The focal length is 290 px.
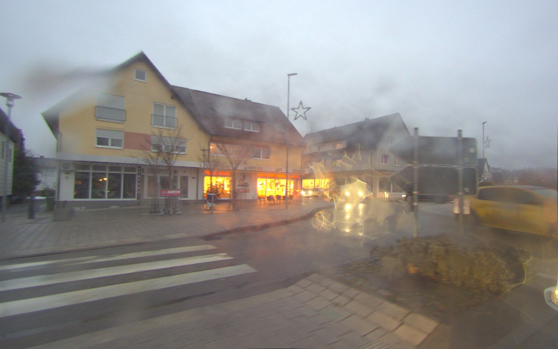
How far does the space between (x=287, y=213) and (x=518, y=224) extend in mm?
7954

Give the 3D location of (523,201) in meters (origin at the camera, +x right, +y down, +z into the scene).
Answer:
(6.64, 0.64, 7.84)

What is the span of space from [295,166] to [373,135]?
609 inches

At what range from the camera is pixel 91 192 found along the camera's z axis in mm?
22897

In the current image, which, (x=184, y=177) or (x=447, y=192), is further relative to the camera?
(x=184, y=177)

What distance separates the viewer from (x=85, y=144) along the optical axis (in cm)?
2234

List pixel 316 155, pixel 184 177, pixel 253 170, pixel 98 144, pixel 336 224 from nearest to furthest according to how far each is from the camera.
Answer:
1. pixel 336 224
2. pixel 98 144
3. pixel 184 177
4. pixel 253 170
5. pixel 316 155

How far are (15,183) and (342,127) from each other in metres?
48.1

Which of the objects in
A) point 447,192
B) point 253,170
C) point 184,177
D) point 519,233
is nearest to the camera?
point 447,192

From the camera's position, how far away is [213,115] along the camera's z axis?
3007cm

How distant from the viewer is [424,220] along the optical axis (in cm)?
1093

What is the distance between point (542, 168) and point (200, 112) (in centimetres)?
2673

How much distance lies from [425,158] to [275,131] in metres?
29.3

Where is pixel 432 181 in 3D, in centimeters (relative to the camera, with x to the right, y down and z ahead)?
(251, 7, 474)

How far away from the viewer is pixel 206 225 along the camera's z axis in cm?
921

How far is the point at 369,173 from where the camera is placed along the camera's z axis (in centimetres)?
4207

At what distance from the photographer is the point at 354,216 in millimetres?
12261

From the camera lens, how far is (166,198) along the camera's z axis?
14.2 meters

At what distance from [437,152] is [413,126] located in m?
0.61

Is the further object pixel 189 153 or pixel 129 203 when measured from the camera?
pixel 189 153

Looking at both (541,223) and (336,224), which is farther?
(336,224)

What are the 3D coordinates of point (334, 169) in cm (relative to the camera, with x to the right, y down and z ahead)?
(888, -120, 4775)

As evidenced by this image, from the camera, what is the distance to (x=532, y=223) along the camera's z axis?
300 inches
